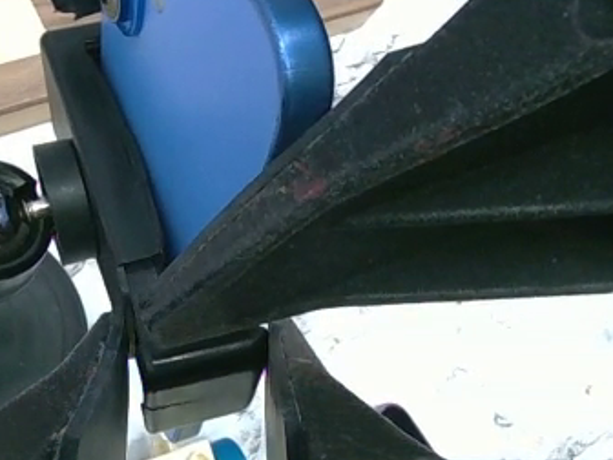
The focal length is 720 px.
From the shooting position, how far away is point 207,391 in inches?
3.91

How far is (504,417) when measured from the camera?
0.407 meters

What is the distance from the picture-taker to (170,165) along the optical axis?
0.403 ft

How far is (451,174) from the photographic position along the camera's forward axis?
0.327 feet

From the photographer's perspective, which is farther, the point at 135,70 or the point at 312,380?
the point at 135,70

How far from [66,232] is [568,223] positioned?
0.090 metres

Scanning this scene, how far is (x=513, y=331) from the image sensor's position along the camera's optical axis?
16.91 inches

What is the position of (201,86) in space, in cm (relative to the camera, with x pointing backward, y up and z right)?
(-10.6, 2.1, -1.6)

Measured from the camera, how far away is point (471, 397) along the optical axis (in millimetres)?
401

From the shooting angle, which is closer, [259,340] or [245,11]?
[245,11]

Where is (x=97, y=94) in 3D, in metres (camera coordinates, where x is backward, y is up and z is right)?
(-0.136, 0.026, -0.041)

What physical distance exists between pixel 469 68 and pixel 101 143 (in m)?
0.077

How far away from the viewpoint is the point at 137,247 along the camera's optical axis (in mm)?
123

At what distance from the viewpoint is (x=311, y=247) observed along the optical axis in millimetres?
101

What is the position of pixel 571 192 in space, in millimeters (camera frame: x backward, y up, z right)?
(-100, 5, 36)

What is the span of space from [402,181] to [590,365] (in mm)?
397

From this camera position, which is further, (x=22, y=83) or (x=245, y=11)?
(x=22, y=83)

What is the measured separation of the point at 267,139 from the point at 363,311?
0.300 metres

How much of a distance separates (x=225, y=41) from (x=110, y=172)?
0.044 meters

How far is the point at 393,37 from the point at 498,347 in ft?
0.666

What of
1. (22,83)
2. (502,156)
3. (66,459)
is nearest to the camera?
(66,459)

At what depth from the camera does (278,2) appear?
0.087 metres

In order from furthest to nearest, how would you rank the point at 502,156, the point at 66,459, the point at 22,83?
the point at 22,83 → the point at 502,156 → the point at 66,459
